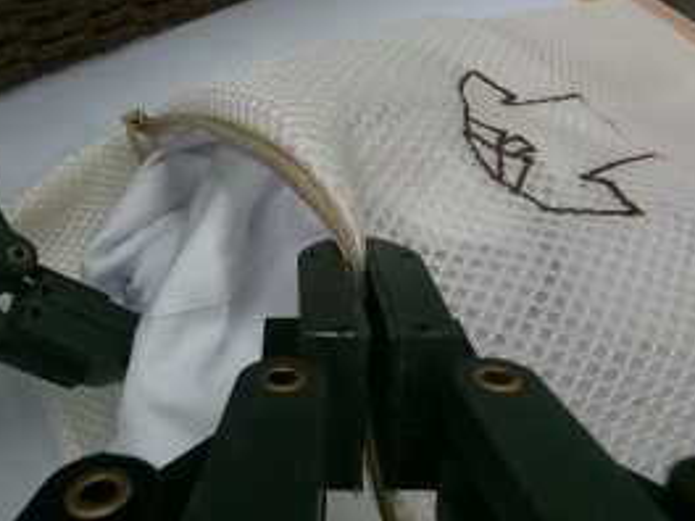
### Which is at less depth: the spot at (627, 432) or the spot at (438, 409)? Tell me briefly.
Closer: the spot at (438, 409)

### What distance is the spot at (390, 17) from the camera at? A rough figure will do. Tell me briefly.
Looks like 32cm.

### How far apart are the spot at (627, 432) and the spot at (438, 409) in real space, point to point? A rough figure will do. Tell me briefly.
Best guess: 9cm.

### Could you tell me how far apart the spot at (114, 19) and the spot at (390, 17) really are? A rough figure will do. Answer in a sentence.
I get 15cm.

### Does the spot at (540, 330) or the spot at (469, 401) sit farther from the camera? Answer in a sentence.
That's the spot at (540, 330).

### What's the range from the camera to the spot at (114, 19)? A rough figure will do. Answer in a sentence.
I'd estimate 26cm.

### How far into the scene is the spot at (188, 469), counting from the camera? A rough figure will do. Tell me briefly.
About 6cm.

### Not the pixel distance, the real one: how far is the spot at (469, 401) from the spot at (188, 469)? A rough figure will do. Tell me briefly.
~3cm

